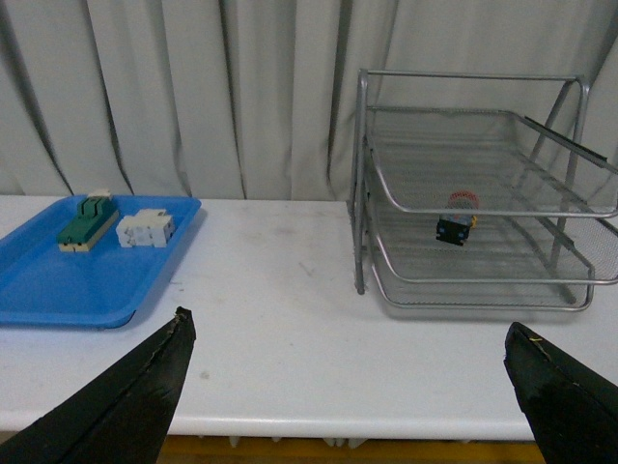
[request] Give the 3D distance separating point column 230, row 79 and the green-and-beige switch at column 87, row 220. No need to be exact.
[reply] 324 mm
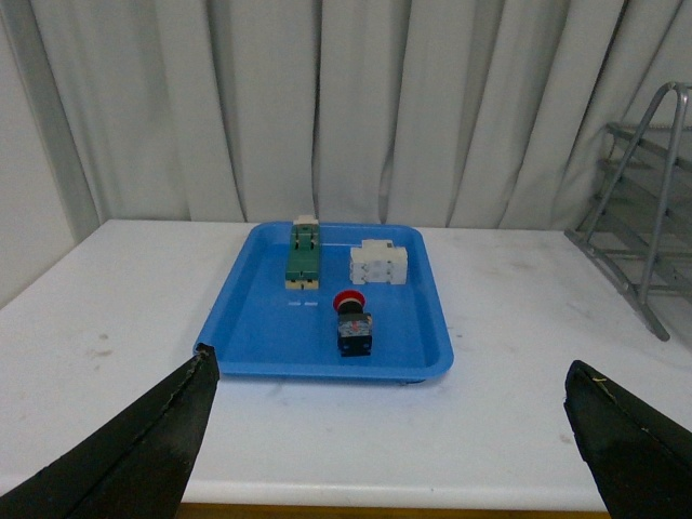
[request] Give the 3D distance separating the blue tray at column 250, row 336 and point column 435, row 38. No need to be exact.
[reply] 454 mm
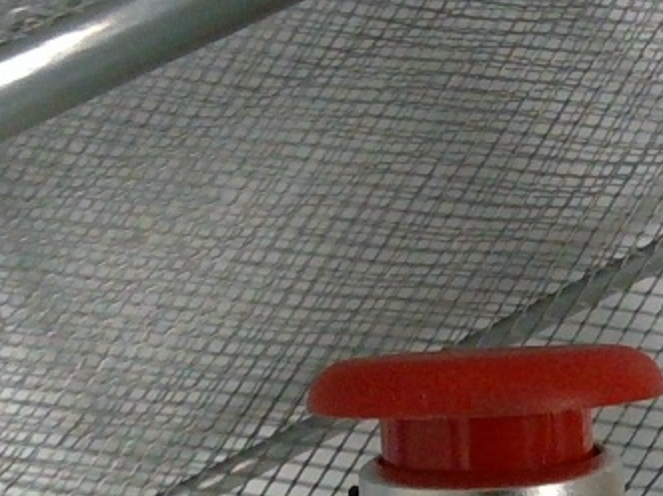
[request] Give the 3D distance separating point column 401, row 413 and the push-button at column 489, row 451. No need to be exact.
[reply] 10 mm
